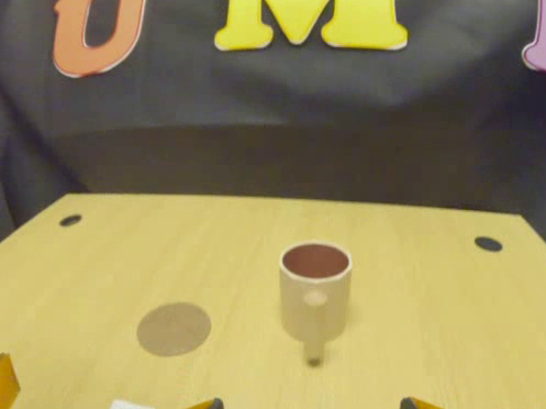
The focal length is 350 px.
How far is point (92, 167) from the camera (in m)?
0.695
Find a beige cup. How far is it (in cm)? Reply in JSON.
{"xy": [313, 264], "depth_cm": 41.4}
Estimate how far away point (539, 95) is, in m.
0.504
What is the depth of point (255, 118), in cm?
62.3
